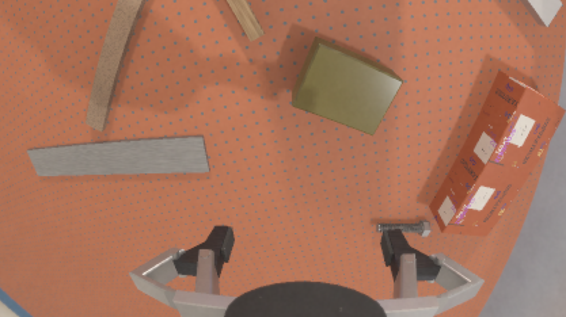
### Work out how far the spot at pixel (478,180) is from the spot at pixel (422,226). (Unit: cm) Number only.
9

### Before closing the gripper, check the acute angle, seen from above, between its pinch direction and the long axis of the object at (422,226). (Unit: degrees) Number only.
5

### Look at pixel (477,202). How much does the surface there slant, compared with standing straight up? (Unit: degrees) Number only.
90

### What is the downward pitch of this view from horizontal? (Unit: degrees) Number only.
57

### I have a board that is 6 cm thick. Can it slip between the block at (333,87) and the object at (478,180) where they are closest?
Yes

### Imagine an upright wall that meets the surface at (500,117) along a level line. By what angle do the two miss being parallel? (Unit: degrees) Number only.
0

